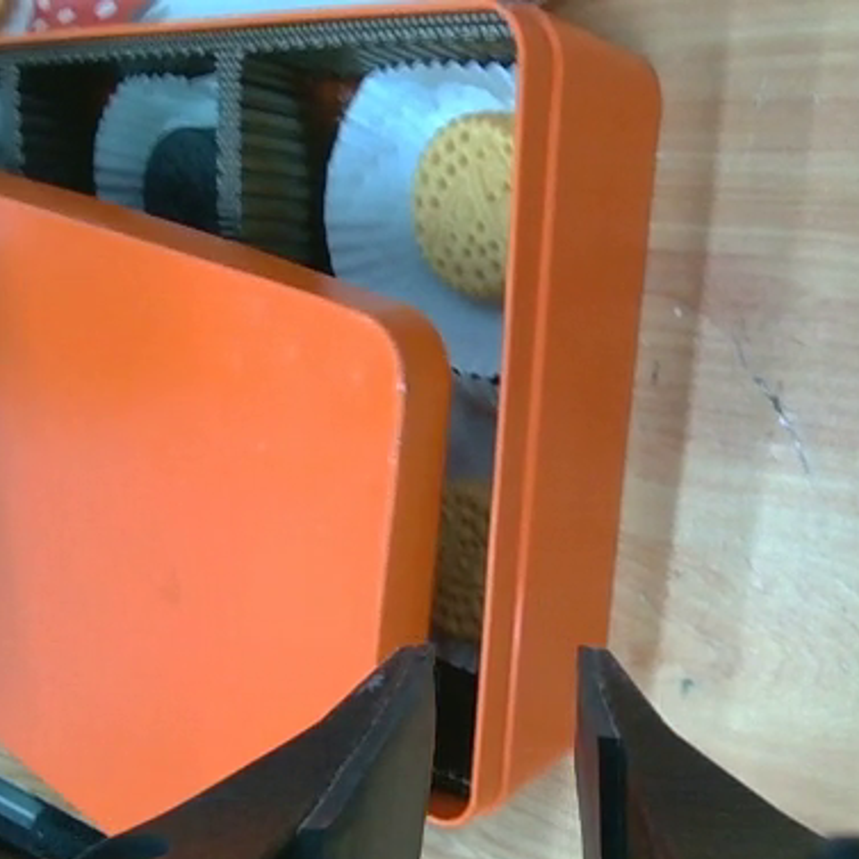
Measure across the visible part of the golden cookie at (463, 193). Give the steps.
Physical span ≈ 4.6 cm
Endpoints: (459, 291), (467, 116)
Apparent span = √((467 − 459)² + (291 − 116)²) = 175 px
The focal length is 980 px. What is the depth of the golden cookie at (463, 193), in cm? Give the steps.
Depth = focal length × physical span / apparent span = 980 × 4.6 / 175 = 25.8 cm
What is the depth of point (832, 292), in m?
0.236
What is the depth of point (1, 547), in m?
0.322
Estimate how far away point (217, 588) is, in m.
0.258
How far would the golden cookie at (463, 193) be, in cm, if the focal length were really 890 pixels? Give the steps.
Depth = focal length × physical span / apparent span = 890 × 4.6 / 175 = 23.4 cm
